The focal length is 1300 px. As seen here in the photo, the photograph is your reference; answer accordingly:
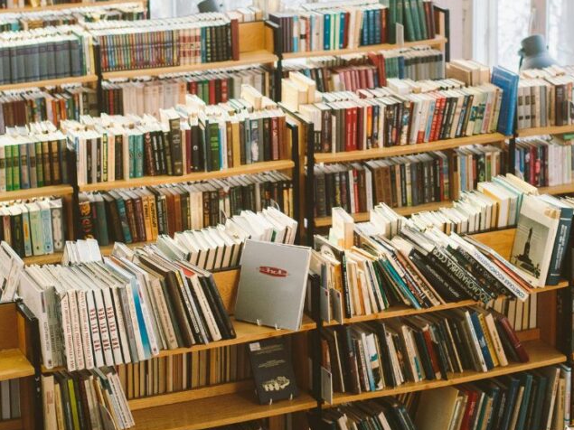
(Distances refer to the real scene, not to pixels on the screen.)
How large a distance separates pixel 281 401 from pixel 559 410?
1.23m

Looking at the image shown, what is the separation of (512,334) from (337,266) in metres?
0.85

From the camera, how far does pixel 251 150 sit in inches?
274

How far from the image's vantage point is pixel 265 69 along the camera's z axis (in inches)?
349

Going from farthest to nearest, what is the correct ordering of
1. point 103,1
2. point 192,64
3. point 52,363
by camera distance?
point 103,1 > point 192,64 > point 52,363

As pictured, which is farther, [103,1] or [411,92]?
[103,1]

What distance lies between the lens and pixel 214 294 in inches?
184

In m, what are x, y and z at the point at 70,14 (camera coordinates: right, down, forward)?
(-1.65, -1.54, 9.99)

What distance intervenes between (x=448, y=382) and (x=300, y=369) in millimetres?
587

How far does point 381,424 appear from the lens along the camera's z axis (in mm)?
5067

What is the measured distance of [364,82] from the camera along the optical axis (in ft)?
29.5

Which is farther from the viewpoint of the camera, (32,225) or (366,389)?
(32,225)

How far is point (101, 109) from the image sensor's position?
8440 millimetres

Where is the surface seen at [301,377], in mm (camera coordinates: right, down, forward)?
(57, 632, 5056)

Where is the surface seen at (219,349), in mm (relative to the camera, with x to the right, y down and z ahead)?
(-260, 515, 4995)

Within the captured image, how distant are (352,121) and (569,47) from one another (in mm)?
4692

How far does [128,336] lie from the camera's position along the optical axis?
15.0 ft

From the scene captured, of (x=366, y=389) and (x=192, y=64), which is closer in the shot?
(x=366, y=389)

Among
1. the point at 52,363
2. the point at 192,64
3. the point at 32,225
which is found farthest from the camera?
the point at 192,64

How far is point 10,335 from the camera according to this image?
15.2 ft

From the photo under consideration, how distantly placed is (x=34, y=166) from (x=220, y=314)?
7.52ft

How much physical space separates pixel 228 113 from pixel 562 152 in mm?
1966

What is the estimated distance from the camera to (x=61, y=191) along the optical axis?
6.68 metres
